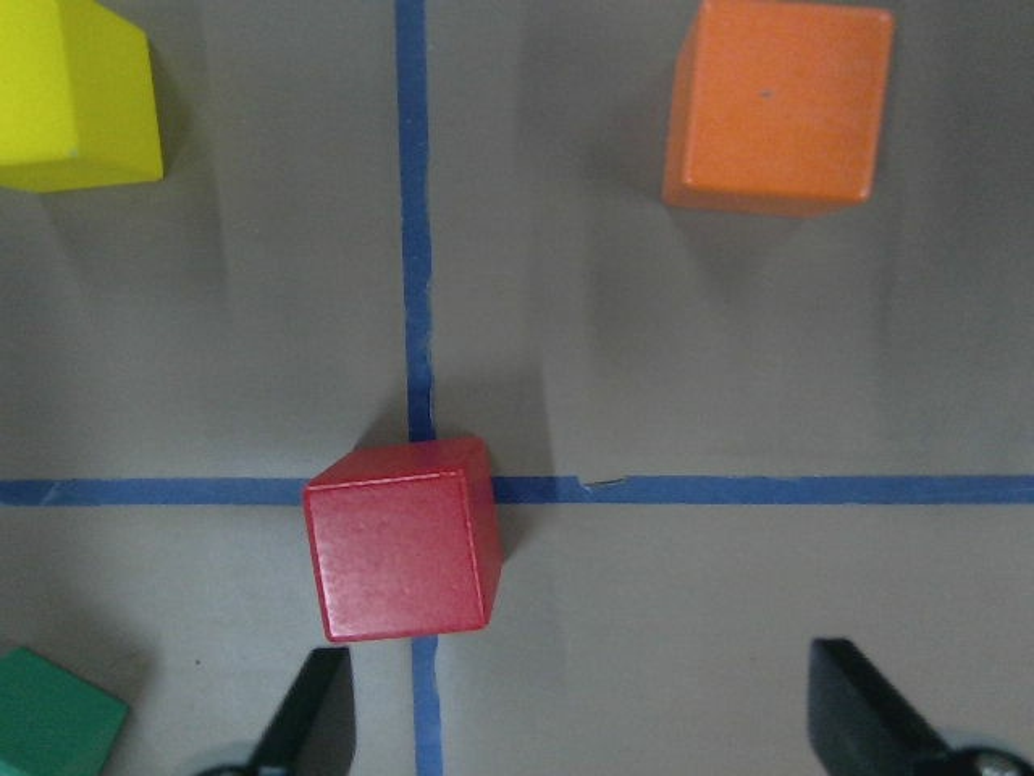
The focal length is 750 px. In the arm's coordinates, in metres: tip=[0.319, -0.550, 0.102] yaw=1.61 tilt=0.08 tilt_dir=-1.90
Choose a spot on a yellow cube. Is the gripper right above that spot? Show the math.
Yellow cube: pixel (76, 89)
Spot straight below the gripper: (578, 535)
Error right in the image ≈ -0.138 m
Error up in the image ≈ 0.142 m
Image right, in the arm's axes = (cos(yaw), sin(yaw)) = (cos(1.61), sin(1.61)) = (-0.039, 0.999)
Image up, in the arm's axes = (-sin(yaw), cos(yaw)) = (-0.999, -0.039)
Move = error right × image right + error up × image up = -0.138 × (-0.039, 0.999) + 0.142 × (-0.999, -0.039) = (-0.136, -0.143) m
Target = tip + move = (0.319, -0.550) + (-0.136, -0.143) = (0.183, -0.693) m
Distance to move = √((-0.136)² + (-0.143)²) = 0.197 m
Lined up (within 0.02 m)? 0.197 ≥ 0.02, so no
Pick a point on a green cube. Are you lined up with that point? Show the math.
Green cube: pixel (58, 723)
Spot straight below the gripper: (578, 535)
Error right in the image ≈ -0.181 m
Error up in the image ≈ -0.060 m
Image right, in the arm's axes = (cos(yaw), sin(yaw)) = (cos(1.61), sin(1.61)) = (-0.039, 0.999)
Image up, in the arm's axes = (-sin(yaw), cos(yaw)) = (-0.999, -0.039)
Move = error right × image right + error up × image up = -0.181 × (-0.039, 0.999) + (-0.060) × (-0.999, -0.039) = (0.067, -0.178) m
Target = tip + move = (0.319, -0.550) + (0.067, -0.178) = (0.386, -0.728) m
Distance to move = √(0.067² + (-0.178)²) = 0.190 m
Lined up (within 0.02 m)? 0.190 ≥ 0.02, so no
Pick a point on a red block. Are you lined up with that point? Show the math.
Red block: pixel (404, 529)
Spot straight below the gripper: (578, 535)
Error right in the image ≈ -0.050 m
Error up in the image ≈ 0.016 m
Image right, in the arm's axes = (cos(yaw), sin(yaw)) = (cos(1.61), sin(1.61)) = (-0.039, 0.999)
Image up, in the arm's axes = (-sin(yaw), cos(yaw)) = (-0.999, -0.039)
Move = error right × image right + error up × image up = -0.050 × (-0.039, 0.999) + 0.016 × (-0.999, -0.039) = (-0.014, -0.051) m
Target = tip + move = (0.319, -0.550) + (-0.014, -0.051) = (0.305, -0.601) m
Distance to move = √((-0.014)² + (-0.051)²) = 0.053 m
Lined up (within 0.02 m)? 0.053 ≥ 0.02, so no
